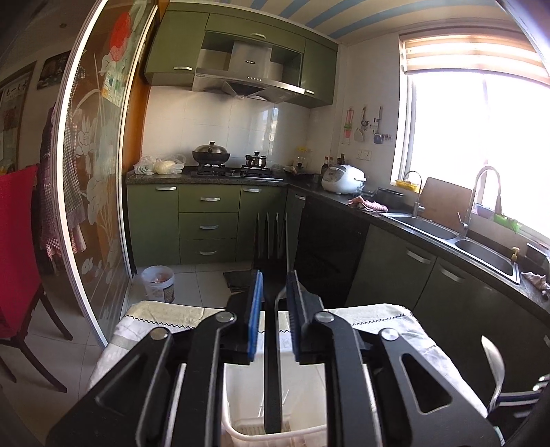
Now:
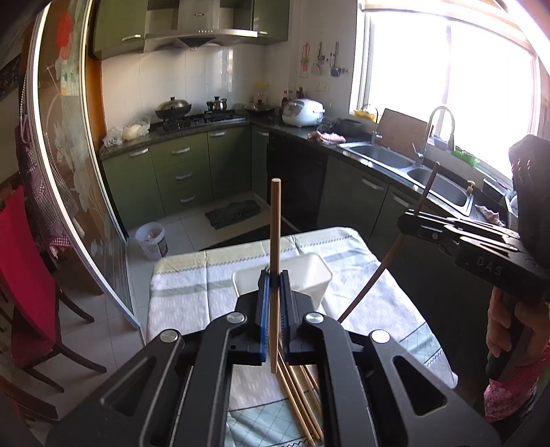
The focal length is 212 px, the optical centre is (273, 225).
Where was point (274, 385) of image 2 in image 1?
out of view
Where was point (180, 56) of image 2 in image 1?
[227, 104]
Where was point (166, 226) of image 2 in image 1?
[178, 274]
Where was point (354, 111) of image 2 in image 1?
[396, 181]
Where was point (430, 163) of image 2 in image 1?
[473, 234]
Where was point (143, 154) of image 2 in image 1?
[170, 191]
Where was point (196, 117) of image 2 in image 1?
[233, 169]
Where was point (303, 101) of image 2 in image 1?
[344, 167]
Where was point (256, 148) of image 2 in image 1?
[289, 213]
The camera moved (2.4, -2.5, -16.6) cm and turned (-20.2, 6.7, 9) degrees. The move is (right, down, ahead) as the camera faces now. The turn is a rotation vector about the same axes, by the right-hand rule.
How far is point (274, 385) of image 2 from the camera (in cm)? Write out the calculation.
Match in image 1: out of view, so can't triangulate
Depth by eye ≈ 29.3 cm
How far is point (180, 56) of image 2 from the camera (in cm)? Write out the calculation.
Match in image 1: (227, 104)
Lens distortion: too large to triangulate
Depth by eye ≈ 136.9 cm
